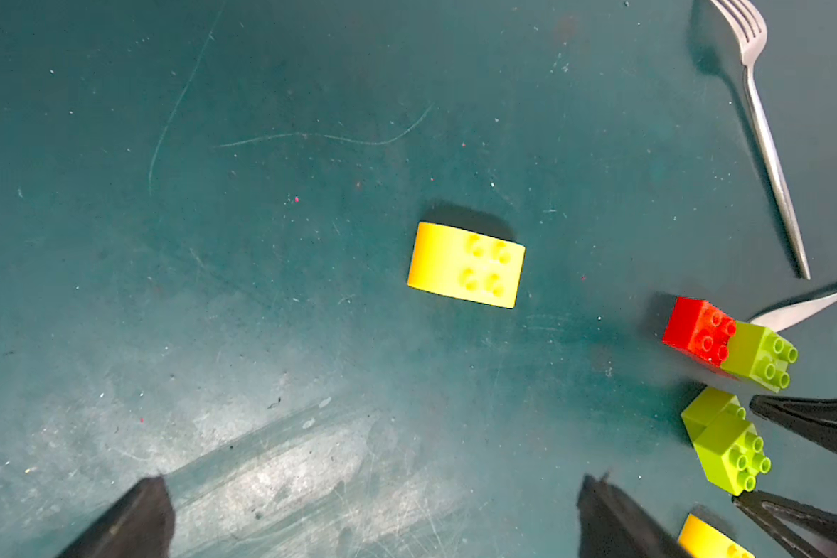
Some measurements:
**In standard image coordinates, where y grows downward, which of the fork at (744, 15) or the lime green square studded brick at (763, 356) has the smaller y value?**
The fork

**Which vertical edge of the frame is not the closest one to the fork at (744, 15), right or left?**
Left

